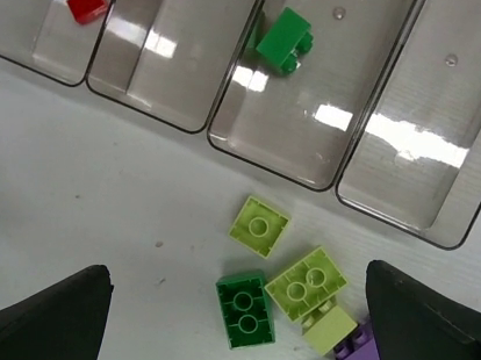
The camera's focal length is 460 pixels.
If you cut the picture in two and binned the half without the small red lego at 90,4, which half, right or left, did you bin? Answer: right
If a robot mixed up left and right and fetched what it thought was the left one of the dark green lego at 244,300 and the purple lego at 358,358 in this image, which would it bring, the dark green lego at 244,300 or the purple lego at 358,358? Answer: the purple lego
If I slice the image with a vertical cut through the gripper, which piece, left or right, would not contain the purple lego at 358,358? Answer: left
When shrinking the frame from the left edge only, which survives the crop longest, the dark green lego at 244,300 or the small red lego at 90,4? Answer: the dark green lego
